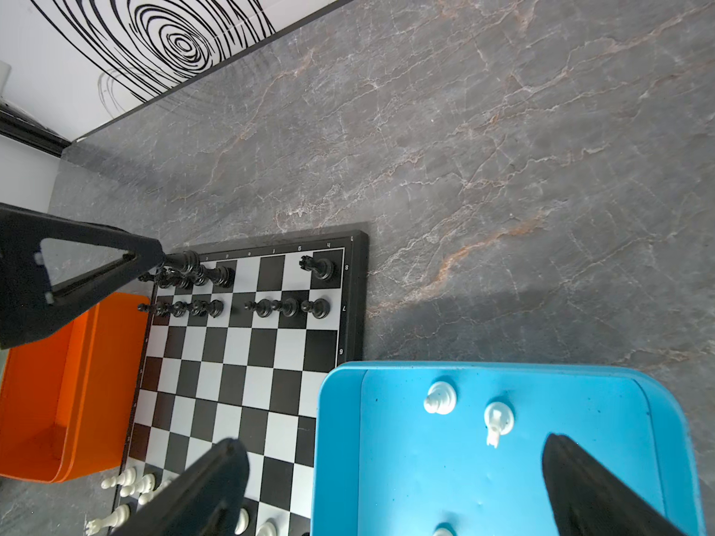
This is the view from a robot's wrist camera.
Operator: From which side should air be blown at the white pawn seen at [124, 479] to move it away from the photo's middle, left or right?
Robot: right
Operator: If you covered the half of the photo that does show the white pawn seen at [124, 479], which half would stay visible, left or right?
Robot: right
